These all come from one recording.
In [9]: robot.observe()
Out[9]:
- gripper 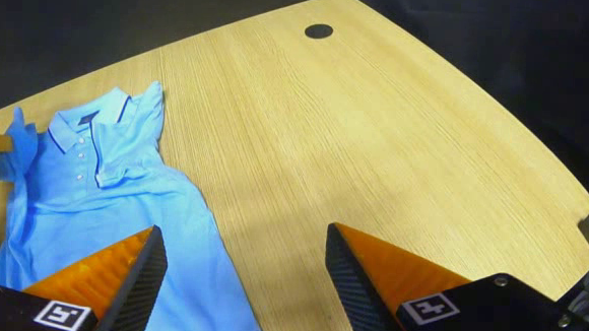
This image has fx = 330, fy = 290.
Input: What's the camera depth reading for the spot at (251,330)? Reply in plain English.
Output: From where the picture was taken, the spot at (251,330) is about 26.2 cm away.
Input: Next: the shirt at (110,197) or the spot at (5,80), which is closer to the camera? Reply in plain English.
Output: Looking at the shirt at (110,197) and the spot at (5,80), what sits nearer the lens is the shirt at (110,197).
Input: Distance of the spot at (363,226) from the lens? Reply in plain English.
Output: The distance from the camera to the spot at (363,226) is 32.0 cm.
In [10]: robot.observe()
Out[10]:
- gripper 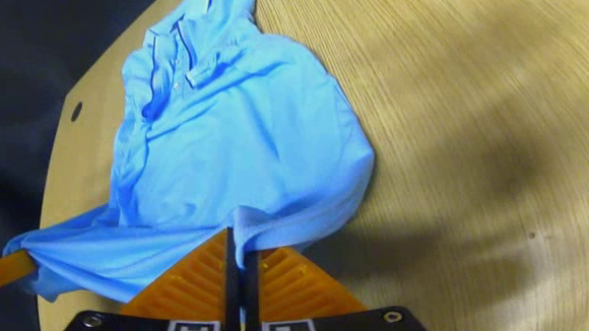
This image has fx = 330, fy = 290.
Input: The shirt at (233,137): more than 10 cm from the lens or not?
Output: yes
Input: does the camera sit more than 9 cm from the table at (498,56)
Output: yes
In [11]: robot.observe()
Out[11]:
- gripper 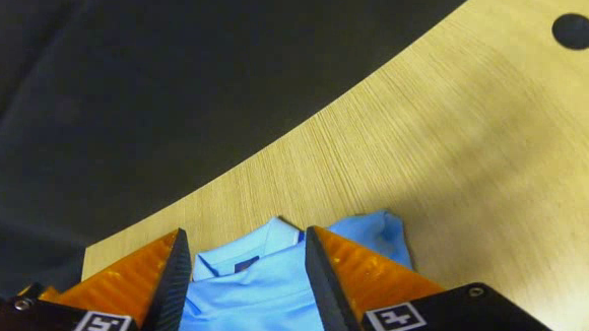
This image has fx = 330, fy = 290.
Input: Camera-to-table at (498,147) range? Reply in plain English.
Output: Seen from the camera, the table at (498,147) lies at a depth of 25.2 cm.
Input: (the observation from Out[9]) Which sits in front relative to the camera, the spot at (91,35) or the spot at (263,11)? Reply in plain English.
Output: Of the spot at (91,35) and the spot at (263,11), the camera is closer to the spot at (91,35).
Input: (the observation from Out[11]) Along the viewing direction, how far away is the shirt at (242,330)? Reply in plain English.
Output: Along the camera's viewing axis, the shirt at (242,330) is 30.1 cm out.
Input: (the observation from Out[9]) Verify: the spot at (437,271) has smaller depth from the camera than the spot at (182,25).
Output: yes
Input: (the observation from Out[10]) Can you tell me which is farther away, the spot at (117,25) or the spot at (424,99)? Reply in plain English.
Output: In terms of distance to the camera, between the spot at (117,25) and the spot at (424,99) the larger belongs to the spot at (117,25).
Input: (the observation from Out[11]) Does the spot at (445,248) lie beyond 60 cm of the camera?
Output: no
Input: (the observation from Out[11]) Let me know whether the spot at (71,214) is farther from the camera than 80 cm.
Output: no
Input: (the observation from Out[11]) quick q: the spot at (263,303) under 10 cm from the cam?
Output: no
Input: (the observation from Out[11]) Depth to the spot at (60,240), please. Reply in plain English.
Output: The spot at (60,240) sits 51.1 cm from the camera.
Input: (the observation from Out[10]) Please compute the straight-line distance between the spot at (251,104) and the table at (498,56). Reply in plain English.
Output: distance from the spot at (251,104) to the table at (498,56) is roughly 20.1 cm
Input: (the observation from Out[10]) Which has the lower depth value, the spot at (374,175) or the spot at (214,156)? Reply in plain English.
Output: Of the spot at (374,175) and the spot at (214,156), the shallower in depth is the spot at (374,175).
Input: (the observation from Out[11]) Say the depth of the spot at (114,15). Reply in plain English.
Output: The spot at (114,15) has a depth from the camera of 18.7 cm.
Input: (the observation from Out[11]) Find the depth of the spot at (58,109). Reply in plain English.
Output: The spot at (58,109) is at a depth of 24.7 cm.
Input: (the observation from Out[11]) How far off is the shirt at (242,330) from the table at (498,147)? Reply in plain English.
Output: distance from the table at (498,147) to the shirt at (242,330) is roughly 30.8 cm
